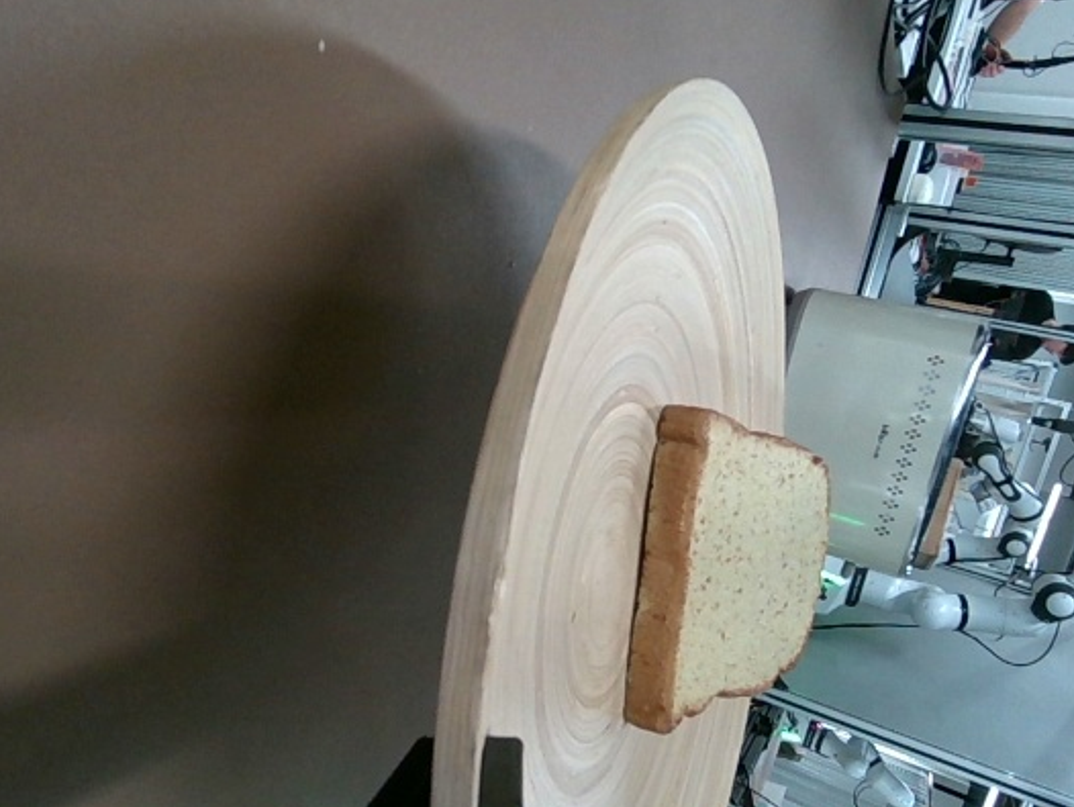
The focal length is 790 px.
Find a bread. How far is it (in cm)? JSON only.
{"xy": [725, 566], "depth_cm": 28.6}
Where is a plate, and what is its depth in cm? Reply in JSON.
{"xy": [564, 519], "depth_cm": 20.6}
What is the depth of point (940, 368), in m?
0.679
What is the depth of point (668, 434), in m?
0.261
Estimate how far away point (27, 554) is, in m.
0.153
